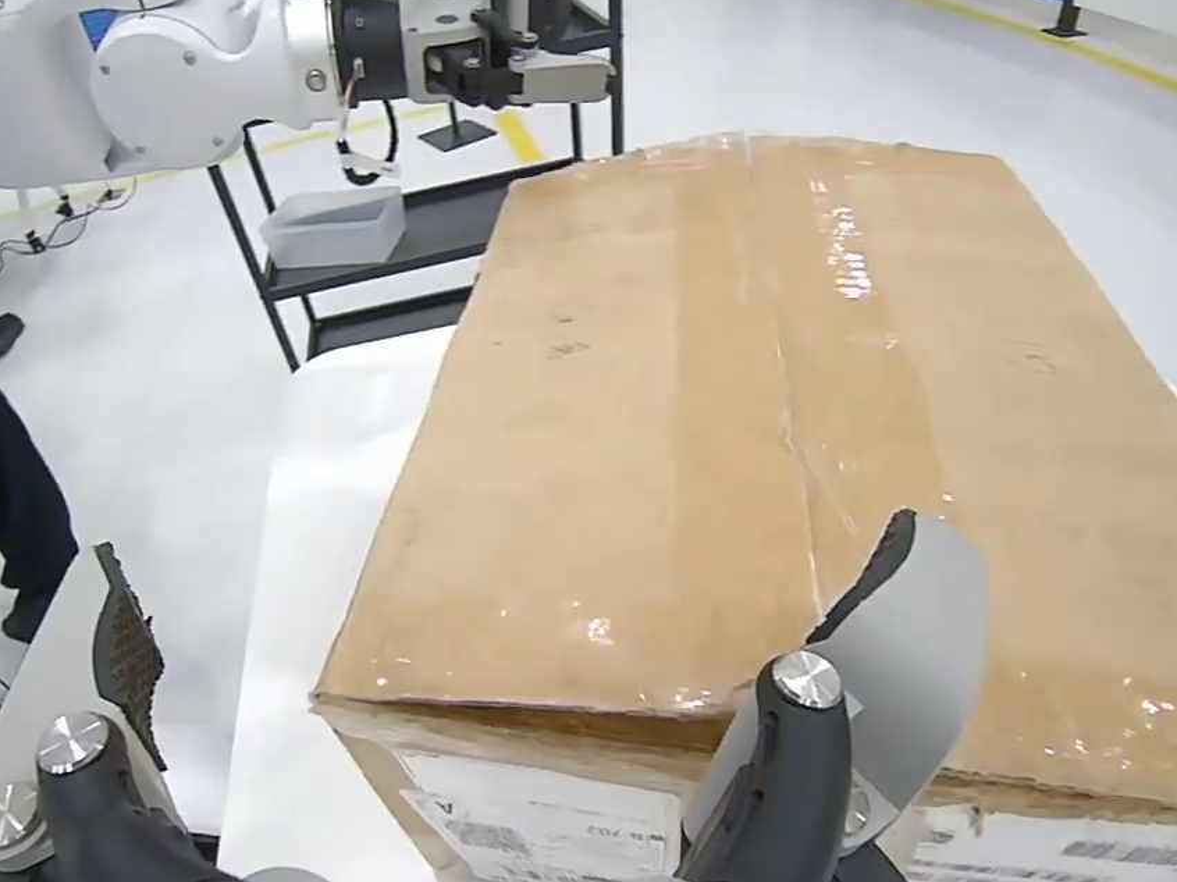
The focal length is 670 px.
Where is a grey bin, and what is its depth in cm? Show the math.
Position in the image: (331, 231)
Opposite edges: (262, 238), (405, 220)
Size in the image = sqrt((405 - 262)^2 + (238 - 220)^2) = 144 px
Actual size ≈ 28.9 cm
Distance from the camera = focal length * actual size / size in the image = 670 * 28.9 / 144 = 134.5 cm
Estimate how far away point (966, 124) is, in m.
2.193
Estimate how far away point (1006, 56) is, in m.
2.548
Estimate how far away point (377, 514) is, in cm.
42.1
